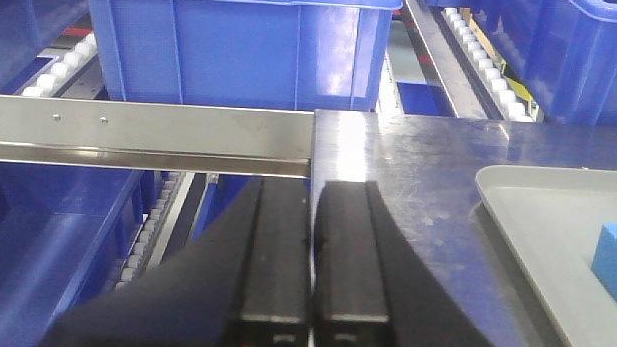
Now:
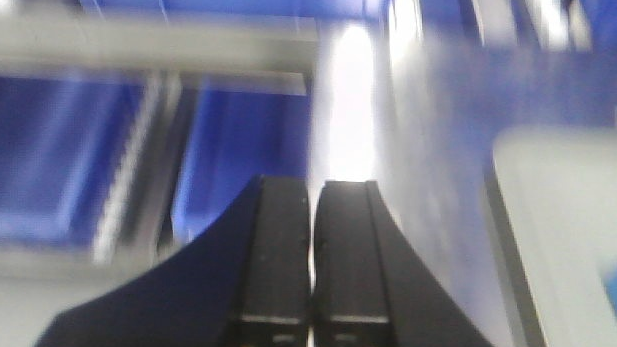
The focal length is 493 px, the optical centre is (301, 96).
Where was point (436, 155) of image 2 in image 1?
[426, 184]
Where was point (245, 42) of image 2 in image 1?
[249, 121]
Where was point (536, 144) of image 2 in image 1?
[513, 169]
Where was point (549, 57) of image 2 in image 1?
[517, 127]
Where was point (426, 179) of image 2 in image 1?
[419, 199]
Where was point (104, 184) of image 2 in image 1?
hidden
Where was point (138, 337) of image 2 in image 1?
on the gripper
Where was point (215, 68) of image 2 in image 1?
[220, 150]
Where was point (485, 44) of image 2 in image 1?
[461, 119]
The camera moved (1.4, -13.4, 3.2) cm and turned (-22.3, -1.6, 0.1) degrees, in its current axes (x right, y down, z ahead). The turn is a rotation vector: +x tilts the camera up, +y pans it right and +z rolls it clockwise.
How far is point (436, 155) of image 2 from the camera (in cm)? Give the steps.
Same point in image 1: (426, 184)
Lens distortion: small
With the camera's turn undone = (426, 184) rotated by (22.3, 1.6, -0.1) degrees = (442, -11)
Disparity in y = -11 − 155 = -166 px
Pixels from centre = -11 − 96 = -107 px
Depth = (focal length × move down − pixels from centre × move ahead) / disparity = (493 × (-13.4) − (-107) × 3.2) / (-166) = (-6606.2 − (-342.4)) / (-166) = -6263.8 / (-166) = 37.7 cm
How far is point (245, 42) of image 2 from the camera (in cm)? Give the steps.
Same point in image 1: (249, 121)
Lens distortion: small
With the camera's turn undone = (249, 121) rotated by (22.3, 1.6, -0.1) degrees = (260, -77)
Disparity in y = -77 − 42 = -119 px
Pixels from centre = -77 − 96 = -173 px
Depth = (focal length × move down − pixels from centre × move ahead) / disparity = (493 × (-13.4) − (-173) × 3.2) / (-119) = (-6606.2 − (-553.6)) / (-119) = -6052.6 / (-119) = 50.9 cm
